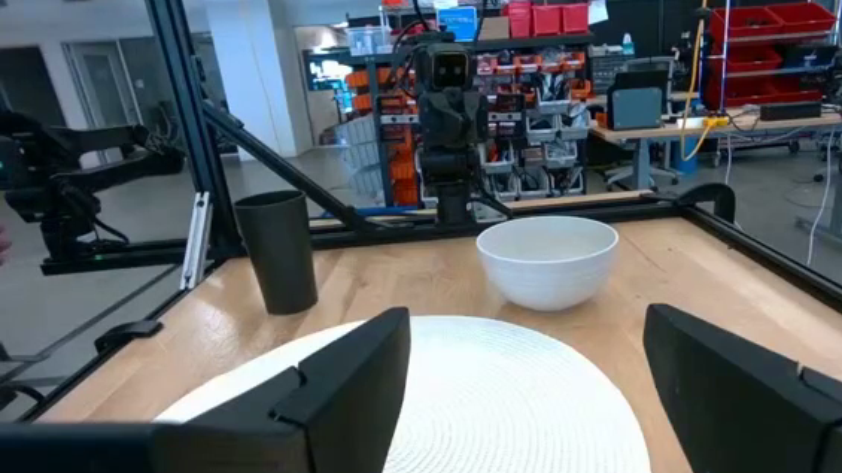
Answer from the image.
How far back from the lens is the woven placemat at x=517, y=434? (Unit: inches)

13.2 inches

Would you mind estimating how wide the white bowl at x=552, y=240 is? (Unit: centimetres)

12.5 centimetres

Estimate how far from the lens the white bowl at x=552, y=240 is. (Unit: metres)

0.574 metres

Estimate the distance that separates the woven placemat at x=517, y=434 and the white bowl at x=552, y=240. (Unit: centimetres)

28.1 centimetres

